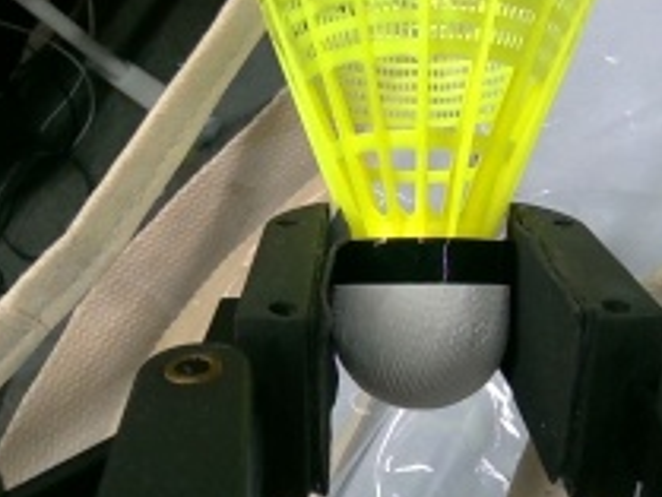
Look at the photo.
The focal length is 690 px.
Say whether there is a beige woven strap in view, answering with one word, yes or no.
Yes
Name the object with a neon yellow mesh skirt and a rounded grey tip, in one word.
Shuttlecock
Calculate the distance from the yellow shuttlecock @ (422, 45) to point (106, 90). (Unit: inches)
roughly 67 in
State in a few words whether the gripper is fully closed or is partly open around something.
Partly open, around an object
